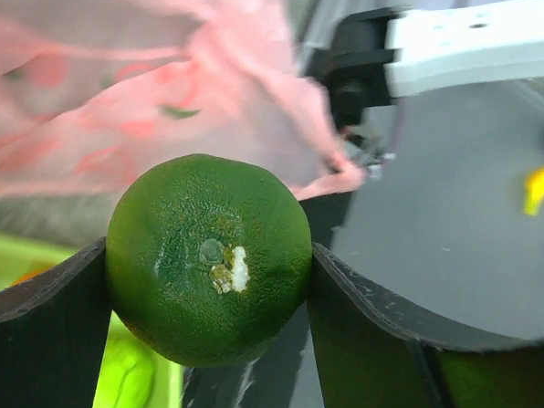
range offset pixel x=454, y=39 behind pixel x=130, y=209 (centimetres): 22
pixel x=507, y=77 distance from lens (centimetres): 34
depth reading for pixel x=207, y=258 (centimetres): 11
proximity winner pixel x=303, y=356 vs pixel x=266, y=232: pixel x=266, y=232
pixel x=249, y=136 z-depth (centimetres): 43
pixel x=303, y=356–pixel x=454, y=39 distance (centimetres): 33
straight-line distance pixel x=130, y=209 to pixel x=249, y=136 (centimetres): 31
